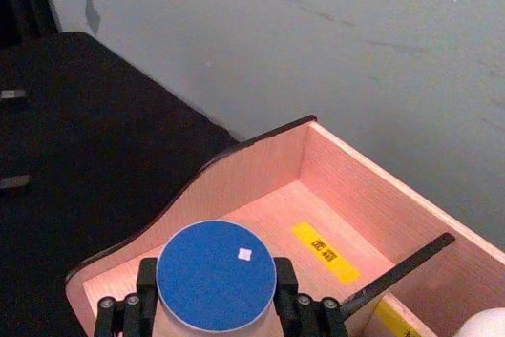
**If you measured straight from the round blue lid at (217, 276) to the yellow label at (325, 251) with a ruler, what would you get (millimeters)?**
around 121 mm

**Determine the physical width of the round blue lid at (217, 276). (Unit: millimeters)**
around 46 mm

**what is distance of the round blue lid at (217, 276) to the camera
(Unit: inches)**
around 5.7 in

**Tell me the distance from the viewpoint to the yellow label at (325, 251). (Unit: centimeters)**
around 24.0 cm

